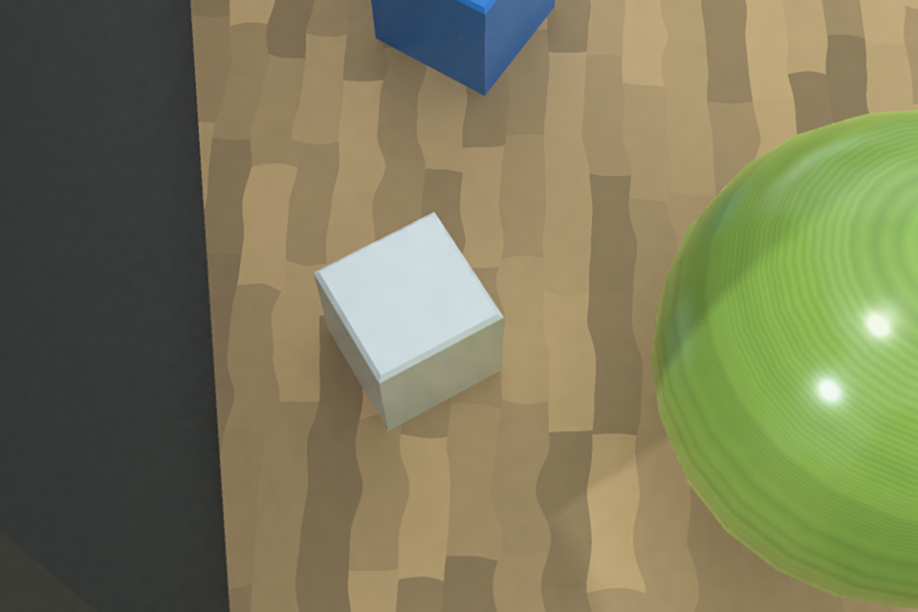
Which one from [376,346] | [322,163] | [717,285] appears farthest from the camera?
[322,163]

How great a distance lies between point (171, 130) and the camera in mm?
243

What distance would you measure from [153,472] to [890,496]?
0.345 ft

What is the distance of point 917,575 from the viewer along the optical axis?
187mm

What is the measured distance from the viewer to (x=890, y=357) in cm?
17.6

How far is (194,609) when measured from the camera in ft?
0.657

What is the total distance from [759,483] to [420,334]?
6.9 cm

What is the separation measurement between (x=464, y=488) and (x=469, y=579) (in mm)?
18

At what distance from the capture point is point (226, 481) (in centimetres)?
24.5

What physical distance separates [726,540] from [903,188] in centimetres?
8.2

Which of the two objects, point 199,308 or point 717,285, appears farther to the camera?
point 199,308

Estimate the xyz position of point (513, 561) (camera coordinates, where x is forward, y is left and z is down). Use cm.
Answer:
(23.7, -1.0, 4.8)

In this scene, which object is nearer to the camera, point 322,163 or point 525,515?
point 525,515

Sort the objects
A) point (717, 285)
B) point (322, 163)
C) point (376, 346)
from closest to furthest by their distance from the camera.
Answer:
point (717, 285) < point (376, 346) < point (322, 163)

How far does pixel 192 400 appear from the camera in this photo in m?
0.225

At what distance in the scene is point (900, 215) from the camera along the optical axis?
183 mm

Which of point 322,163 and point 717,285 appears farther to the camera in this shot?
point 322,163

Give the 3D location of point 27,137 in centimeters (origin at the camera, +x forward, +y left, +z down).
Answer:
(14.1, 4.8, -1.9)

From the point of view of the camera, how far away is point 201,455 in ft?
0.741

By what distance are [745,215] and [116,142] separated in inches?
3.79

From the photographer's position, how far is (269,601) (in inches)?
9.23

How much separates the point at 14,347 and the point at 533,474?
0.443ft

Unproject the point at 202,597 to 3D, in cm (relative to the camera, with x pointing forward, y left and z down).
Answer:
(20.8, 4.2, 4.8)
